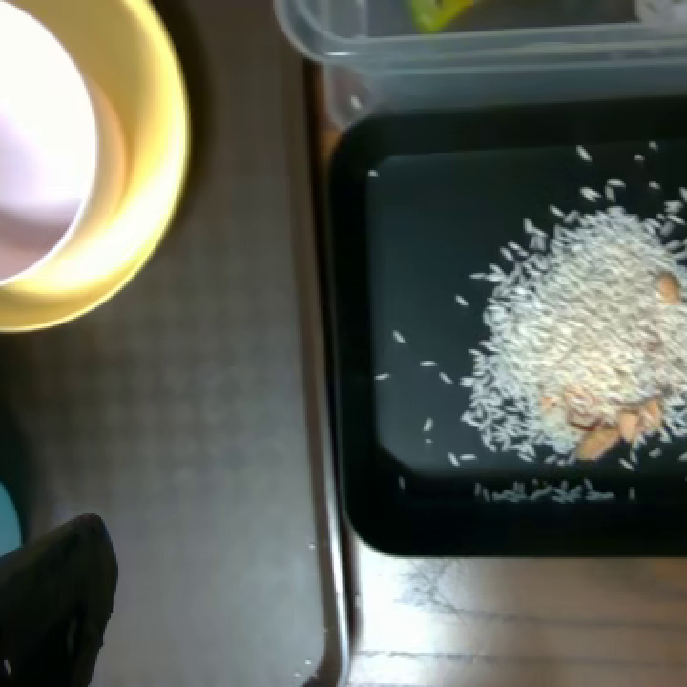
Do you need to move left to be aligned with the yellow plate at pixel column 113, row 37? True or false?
true
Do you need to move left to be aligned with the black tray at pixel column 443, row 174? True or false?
false
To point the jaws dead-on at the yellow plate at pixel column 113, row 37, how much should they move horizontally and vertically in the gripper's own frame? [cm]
13.7 cm left; 8.1 cm up
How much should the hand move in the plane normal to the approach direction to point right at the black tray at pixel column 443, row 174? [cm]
1.6 cm right; 2.2 cm up
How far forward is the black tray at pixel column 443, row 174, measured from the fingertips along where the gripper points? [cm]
about 22.0 cm
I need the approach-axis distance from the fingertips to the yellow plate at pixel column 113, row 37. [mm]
about 244 mm
